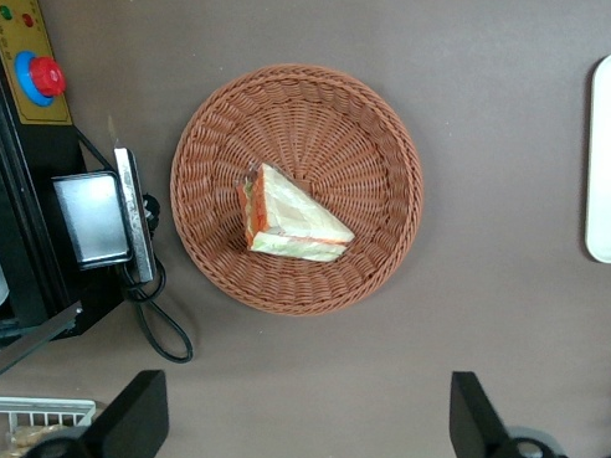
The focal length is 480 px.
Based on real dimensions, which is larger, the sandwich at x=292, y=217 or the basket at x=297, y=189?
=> basket
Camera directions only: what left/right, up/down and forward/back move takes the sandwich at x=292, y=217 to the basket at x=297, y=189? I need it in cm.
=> right by 0.1 / up by 3.3 / forward by 4.1
